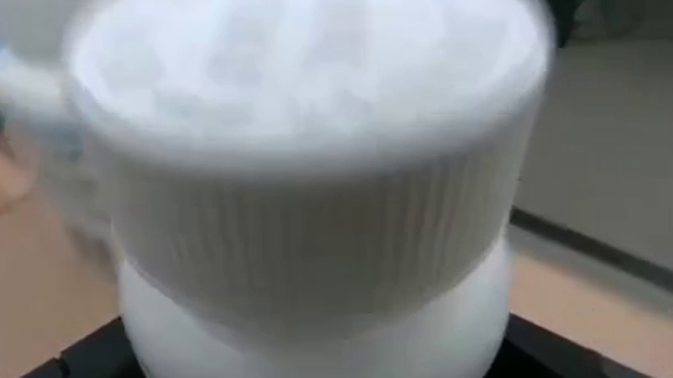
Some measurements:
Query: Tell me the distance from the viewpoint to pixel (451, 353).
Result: 63mm
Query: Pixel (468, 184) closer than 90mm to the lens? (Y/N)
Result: Y
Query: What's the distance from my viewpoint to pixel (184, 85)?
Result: 47mm
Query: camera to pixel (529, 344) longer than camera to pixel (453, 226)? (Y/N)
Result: Y
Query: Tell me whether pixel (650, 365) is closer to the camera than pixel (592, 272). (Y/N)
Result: Y
